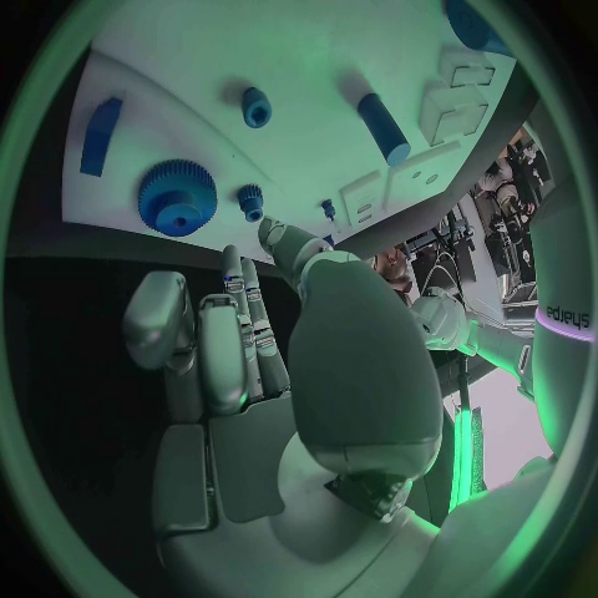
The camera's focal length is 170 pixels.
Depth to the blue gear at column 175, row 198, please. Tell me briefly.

Roughly 8.7 cm.

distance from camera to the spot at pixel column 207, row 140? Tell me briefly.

Estimated at 7.9 cm.

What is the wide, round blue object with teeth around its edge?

It is a large blue gear.

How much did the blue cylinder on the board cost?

Can't tell from the photo.

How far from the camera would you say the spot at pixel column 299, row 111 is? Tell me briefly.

Roughly 7.8 cm from the viewpoint.

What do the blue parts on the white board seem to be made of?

Probably plastic.

